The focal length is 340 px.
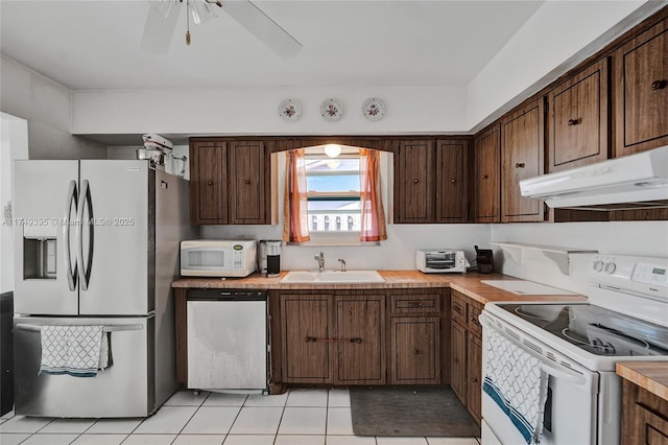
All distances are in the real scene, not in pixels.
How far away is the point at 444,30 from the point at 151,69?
212 centimetres

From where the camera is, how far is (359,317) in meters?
2.76

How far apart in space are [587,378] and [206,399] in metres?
2.58

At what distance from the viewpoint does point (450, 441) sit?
2.18 m

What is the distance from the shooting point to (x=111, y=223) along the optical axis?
2439 mm

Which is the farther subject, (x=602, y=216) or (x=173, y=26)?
(x=602, y=216)

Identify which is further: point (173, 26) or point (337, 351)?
point (337, 351)

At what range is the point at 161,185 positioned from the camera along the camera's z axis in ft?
8.59

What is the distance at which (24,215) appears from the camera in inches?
95.0

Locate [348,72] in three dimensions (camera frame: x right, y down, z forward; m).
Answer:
(0.11, -1.18, 2.68)

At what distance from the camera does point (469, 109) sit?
2918 millimetres

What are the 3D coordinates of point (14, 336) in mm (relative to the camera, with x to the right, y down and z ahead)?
(-2303, 823, 2451)

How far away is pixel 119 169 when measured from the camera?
2.43m

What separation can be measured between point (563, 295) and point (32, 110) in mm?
3989

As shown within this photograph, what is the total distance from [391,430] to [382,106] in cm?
250

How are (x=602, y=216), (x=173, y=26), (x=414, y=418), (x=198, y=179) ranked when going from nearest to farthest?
(x=173, y=26), (x=602, y=216), (x=414, y=418), (x=198, y=179)

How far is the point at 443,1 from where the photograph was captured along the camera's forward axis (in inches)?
71.6

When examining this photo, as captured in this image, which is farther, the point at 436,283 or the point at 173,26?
the point at 436,283

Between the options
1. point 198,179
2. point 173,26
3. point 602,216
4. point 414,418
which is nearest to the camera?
point 173,26

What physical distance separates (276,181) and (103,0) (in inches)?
71.3

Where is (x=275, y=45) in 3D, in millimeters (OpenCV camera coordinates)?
(-305, -915, 1762)

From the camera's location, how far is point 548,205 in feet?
6.10

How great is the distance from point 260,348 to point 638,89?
8.95ft
